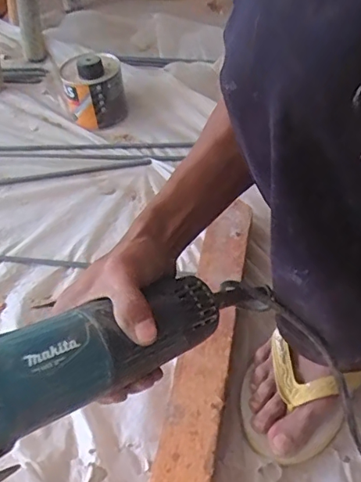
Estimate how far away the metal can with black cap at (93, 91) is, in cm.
85.4
